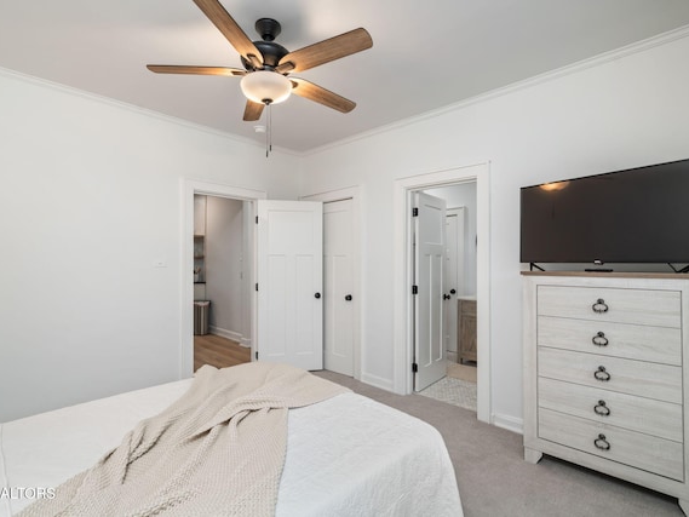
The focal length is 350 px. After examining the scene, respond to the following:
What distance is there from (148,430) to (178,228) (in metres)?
2.26

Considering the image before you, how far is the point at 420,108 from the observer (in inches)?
122

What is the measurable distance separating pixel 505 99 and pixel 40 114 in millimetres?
3551

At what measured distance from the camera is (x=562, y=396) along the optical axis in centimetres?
219

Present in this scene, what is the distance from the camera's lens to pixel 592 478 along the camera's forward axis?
7.05ft

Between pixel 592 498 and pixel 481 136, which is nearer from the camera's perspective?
pixel 592 498

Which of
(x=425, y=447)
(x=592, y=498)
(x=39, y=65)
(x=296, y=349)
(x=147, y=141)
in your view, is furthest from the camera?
(x=296, y=349)

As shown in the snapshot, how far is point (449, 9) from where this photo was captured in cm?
187

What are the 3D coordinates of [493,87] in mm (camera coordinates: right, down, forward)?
(1149, -1325, 2751)

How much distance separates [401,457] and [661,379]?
5.06ft

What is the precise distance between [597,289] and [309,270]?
2.74m

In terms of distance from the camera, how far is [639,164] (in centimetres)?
225

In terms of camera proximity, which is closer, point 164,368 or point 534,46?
point 534,46

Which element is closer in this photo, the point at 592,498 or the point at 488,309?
the point at 592,498

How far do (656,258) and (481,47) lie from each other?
1585 millimetres

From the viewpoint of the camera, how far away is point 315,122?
3.39m

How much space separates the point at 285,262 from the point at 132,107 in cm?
205

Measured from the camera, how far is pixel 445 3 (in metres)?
1.83

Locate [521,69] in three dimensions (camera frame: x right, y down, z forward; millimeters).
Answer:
(1233, -1325, 2492)

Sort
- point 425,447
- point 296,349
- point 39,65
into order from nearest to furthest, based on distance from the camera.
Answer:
point 425,447 → point 39,65 → point 296,349

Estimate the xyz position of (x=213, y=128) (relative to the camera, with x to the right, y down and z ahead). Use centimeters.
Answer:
(-134, -132, 351)

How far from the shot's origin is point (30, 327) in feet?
8.12

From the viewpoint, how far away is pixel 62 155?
264cm
